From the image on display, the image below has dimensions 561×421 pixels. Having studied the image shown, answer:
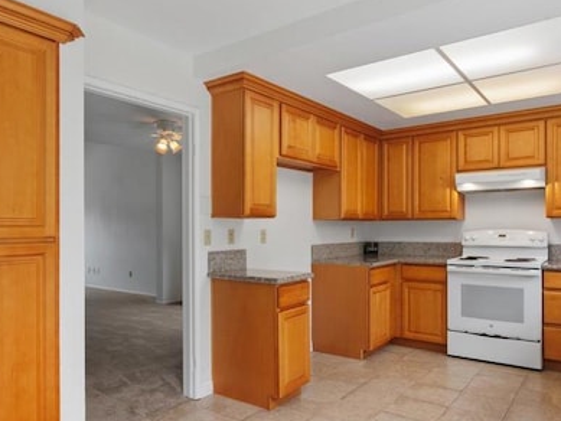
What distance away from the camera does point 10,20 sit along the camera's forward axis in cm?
186

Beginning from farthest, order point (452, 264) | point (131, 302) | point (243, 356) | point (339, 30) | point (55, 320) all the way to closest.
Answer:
point (131, 302) > point (452, 264) > point (243, 356) > point (339, 30) > point (55, 320)

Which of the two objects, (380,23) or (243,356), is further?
(243,356)

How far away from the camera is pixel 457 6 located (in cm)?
216

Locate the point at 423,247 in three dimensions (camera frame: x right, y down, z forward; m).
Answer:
(1.59, 0.42, 4.99)

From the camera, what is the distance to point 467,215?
185 inches

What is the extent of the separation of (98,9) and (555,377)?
13.7ft

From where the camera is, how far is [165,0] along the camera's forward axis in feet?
8.13

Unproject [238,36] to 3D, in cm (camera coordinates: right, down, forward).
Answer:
(-27, -110, 292)

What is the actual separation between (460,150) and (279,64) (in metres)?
2.35

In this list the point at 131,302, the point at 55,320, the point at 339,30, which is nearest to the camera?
the point at 55,320

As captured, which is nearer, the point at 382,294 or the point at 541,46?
the point at 541,46

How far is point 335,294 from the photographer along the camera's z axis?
4205mm

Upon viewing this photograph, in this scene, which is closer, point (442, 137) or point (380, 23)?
point (380, 23)

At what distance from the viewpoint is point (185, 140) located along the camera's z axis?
328 centimetres

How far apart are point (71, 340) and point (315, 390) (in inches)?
73.3

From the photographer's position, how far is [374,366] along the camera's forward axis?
3.84 meters

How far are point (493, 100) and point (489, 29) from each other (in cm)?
167

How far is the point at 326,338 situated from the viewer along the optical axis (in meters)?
4.24

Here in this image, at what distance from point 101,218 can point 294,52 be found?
7.16m

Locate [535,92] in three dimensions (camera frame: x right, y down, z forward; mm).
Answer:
(2069, -946, 3698)

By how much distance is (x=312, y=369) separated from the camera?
148 inches

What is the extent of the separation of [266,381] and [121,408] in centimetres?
99
